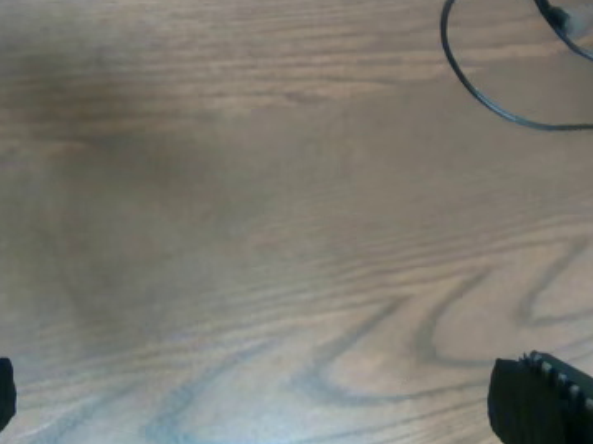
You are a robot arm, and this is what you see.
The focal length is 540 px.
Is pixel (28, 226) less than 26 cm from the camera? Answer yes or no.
no
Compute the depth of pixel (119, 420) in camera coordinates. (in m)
0.362 m
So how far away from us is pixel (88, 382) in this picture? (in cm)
36.2 cm
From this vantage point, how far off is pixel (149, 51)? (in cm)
43.8 cm
